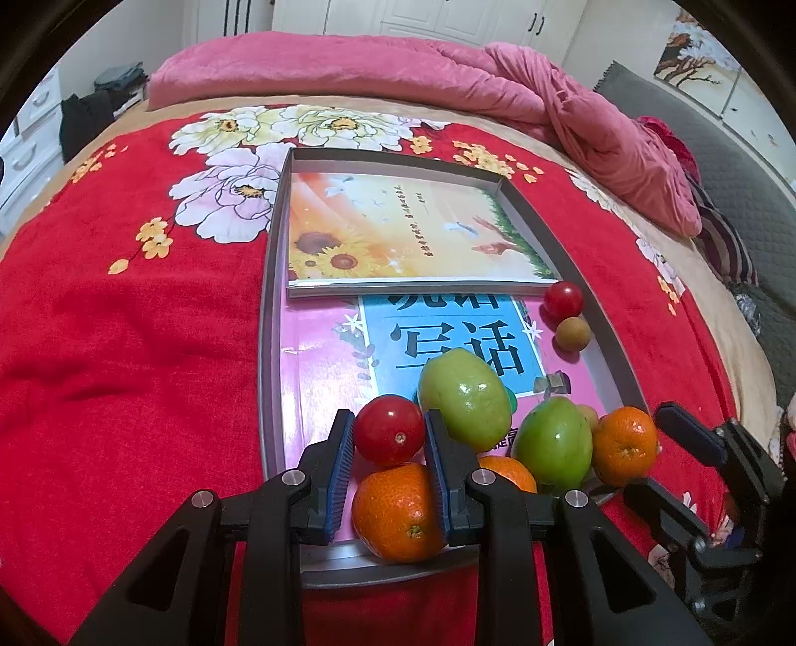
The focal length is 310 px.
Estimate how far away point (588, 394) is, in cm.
18.6
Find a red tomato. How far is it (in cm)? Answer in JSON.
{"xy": [391, 427], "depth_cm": 10.7}
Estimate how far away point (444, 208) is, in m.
0.250
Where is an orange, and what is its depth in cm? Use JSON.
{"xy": [393, 508], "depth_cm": 9.2}
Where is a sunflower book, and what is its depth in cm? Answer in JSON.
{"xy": [360, 234], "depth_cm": 20.4}
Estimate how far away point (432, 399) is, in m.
0.129
